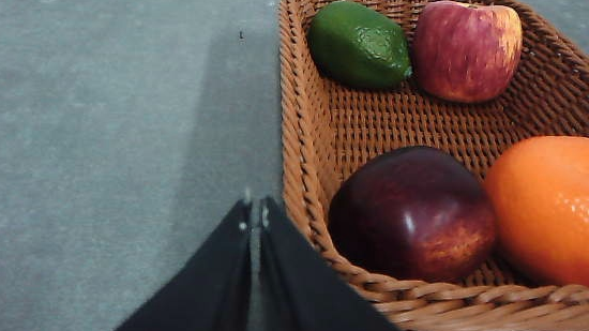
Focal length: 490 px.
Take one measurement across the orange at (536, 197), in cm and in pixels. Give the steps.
True span ≈ 6.4 cm
Endpoints: (536, 137), (536, 276)
Apparent span = 276 − 137 = 139 px
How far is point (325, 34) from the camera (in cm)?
35.9
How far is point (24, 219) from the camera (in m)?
0.271
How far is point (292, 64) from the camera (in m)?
0.293
